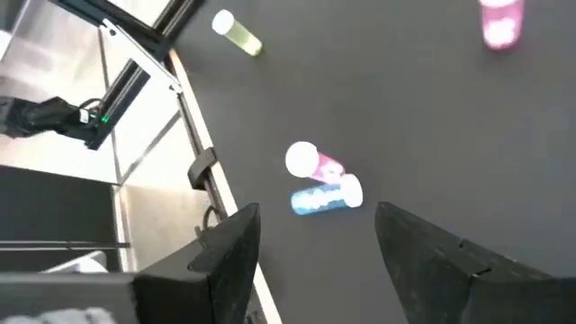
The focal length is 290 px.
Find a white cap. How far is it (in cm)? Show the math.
Location: (302, 157)
Opposite edges: (302, 141), (302, 177)
Apparent size = 177 - 141 = 36 px
Physical size ≈ 2.9 cm
Depth = focal length × physical size / apparent size = 290 × 2.9 / 36 = 23.4 cm
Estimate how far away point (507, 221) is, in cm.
19.7
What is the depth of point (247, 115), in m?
0.370
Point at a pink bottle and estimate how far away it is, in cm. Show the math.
Location: (495, 23)
Opposite edges: (482, 25), (521, 25)
Apparent size = 521 - 482 = 39 px
Physical size ≈ 2.9 cm
Depth = focal length × physical size / apparent size = 290 × 2.9 / 39 = 21.6 cm
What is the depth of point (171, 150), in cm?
200.0
